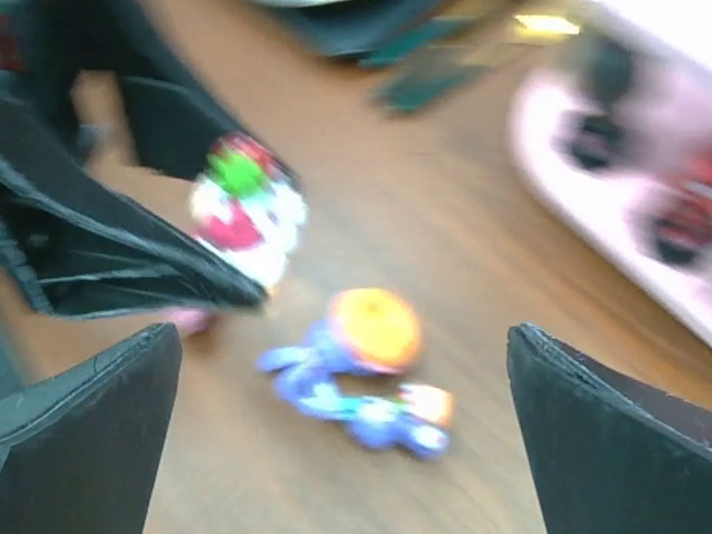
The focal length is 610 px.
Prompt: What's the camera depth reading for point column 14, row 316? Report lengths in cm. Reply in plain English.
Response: The picture puts point column 14, row 316 at a depth of 45.9 cm.

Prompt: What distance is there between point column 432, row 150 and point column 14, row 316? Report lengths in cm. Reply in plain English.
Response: distance from point column 432, row 150 to point column 14, row 316 is roughly 35.2 cm

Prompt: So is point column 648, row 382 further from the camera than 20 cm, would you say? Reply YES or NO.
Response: YES

